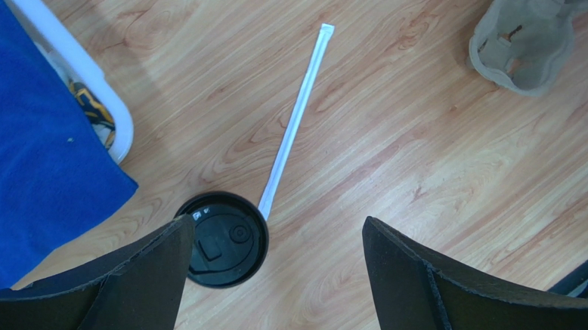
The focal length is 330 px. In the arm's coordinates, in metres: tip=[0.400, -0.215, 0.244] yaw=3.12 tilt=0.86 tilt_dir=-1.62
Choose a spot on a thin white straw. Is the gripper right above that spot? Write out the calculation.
Thin white straw: at (327, 28)
Spot straight below the gripper: (272, 195)
Offset right in the image ~ 0.063 m
Offset up in the image ~ 0.196 m
Image right, in the arm's axes = (cos(yaw), sin(yaw)) = (cos(3.12), sin(3.12)) = (-1.000, 0.022)
Image up, in the arm's axes = (-sin(yaw), cos(yaw)) = (-0.022, -1.000)
Move = offset right * image right + offset up * image up = 0.063 * (-1.000, 0.022) + 0.196 * (-0.022, -1.000) = (-0.067, -0.195) m
Goal = tip + move = (0.400, -0.215) + (-0.067, -0.195) = (0.333, -0.410) m
Length of the move = sqrt((-0.067)**2 + (-0.195)**2) = 0.206 m
Lined up (within 0.02 m)? 0.206 >= 0.02, so no
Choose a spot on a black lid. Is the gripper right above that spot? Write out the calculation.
Black lid: at (231, 229)
Spot straight below the gripper: (272, 195)
Offset right in the image ~ -0.036 m
Offset up in the image ~ -0.025 m
Image right, in the arm's axes = (cos(yaw), sin(yaw)) = (cos(3.12), sin(3.12)) = (-1.000, 0.022)
Image up, in the arm's axes = (-sin(yaw), cos(yaw)) = (-0.022, -1.000)
Move = offset right * image right + offset up * image up = -0.036 * (-1.000, 0.022) + (-0.025) * (-0.022, -1.000) = (0.037, 0.024) m
Goal = tip + move = (0.400, -0.215) + (0.037, 0.024) = (0.437, -0.191) m
Length of the move = sqrt(0.037**2 + 0.024**2) = 0.044 m
Lined up (within 0.02 m)? 0.044 >= 0.02, so no
